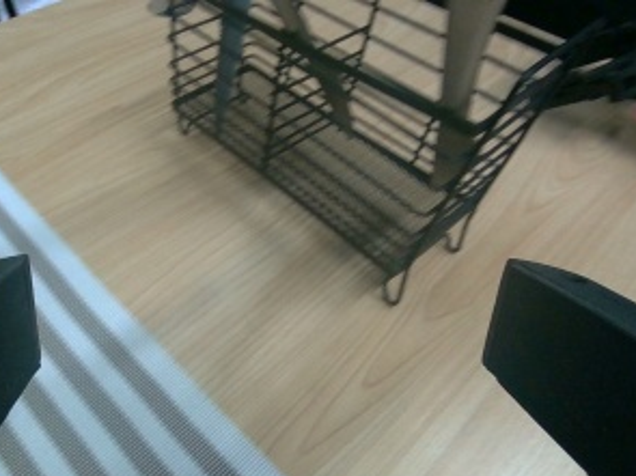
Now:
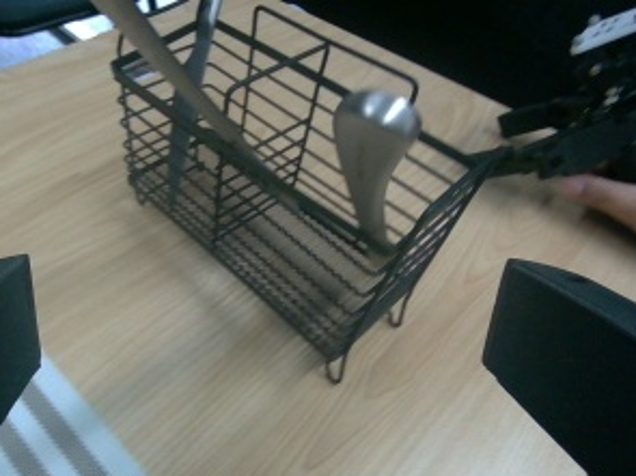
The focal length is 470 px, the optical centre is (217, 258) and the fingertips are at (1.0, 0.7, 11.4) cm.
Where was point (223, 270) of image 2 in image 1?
[275, 193]
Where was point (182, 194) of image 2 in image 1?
[229, 123]
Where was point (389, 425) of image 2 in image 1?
[450, 346]
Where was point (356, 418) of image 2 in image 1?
[416, 339]
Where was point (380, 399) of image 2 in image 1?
[440, 321]
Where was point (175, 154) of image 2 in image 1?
[221, 82]
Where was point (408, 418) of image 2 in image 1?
[471, 340]
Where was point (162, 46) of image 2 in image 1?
out of view
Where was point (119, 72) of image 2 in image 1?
out of view
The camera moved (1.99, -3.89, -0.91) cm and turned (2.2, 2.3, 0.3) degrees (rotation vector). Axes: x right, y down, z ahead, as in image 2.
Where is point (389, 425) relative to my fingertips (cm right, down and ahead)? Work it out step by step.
In image 1: (450, 346)
Lens distortion: small
Without the rotation = (450, 346) rotated by (-2.2, -2.3, -0.3) degrees = (429, 362)
Shift in y = 362 - 425 = -63 px
Pixels from centre = 362 - 258 = 104 px
Depth = (focal length · move down - pixels from centre · move ahead) / shift = (470 · (-3.89) - 104 · (-0.91)) / (-63) = (-1828.3 - (-94.64)) / (-63) = -1733.66 / (-63) = 27.5 cm
Right of the camera = (x - centre x) · depth / focal length = (389 - 217) · 27.5 / 470 = 10.1 cm
Down from the camera = (y - centre y) · depth / focal length = (425 - 258) · 27.5 / 470 = 9.8 cm
From the fingertips = (right, down, depth) - fingertips = (10.1, 9.8, 27.5) - (1.0, 0.7, 11.4) = (9.1, 9.1, 16.1) cm
Between the fingers? no
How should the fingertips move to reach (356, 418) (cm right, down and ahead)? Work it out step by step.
In image 1: (416, 339)
Lens distortion: small
Without the rotation = (416, 339) rotated by (-2.2, -2.3, -0.3) degrees = (396, 355)
Shift in y = 355 - 418 = -63 px
Pixels from centre = 355 - 258 = 97 px
Depth = (focal length · move down - pixels from centre · move ahead) / shift = (470 · (-3.89) - 97 · (-0.91)) / (-63) = (-1828.3 - (-88.27)) / (-63) = -1740.03 / (-63) = 27.6 cm
Right of the camera = (x - centre x) · depth / focal length = (356 - 217) · 27.6 / 470 = 8.2 cm
Down from the camera = (y - centre y) · depth / focal length = (418 - 258) · 27.6 / 470 = 9.4 cm
From the fingertips = (right, down, depth) - fingertips = (8.2, 9.4, 27.6) - (1.0, 0.7, 11.4) = (7.2, 8.7, 16.2) cm
Between the fingers? no
